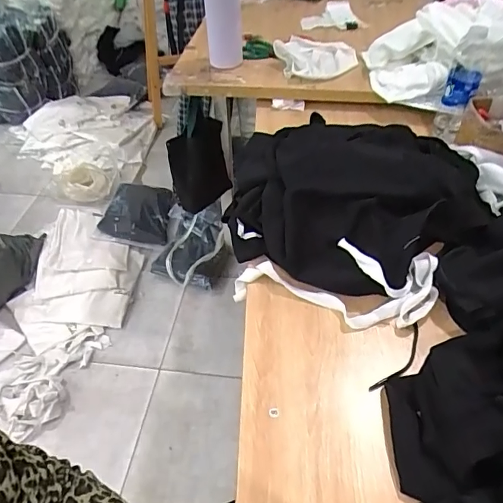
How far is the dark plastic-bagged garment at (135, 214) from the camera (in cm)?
184.8
